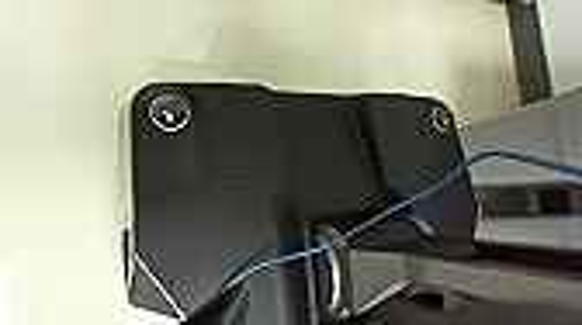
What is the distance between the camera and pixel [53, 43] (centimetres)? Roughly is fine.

66 cm

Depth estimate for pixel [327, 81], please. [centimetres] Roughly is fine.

92 cm

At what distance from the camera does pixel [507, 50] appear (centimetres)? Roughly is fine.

129 cm

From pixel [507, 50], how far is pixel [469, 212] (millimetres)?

1005 mm

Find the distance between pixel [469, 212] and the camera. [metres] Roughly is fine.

0.64 m

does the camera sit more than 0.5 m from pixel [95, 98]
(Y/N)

Y

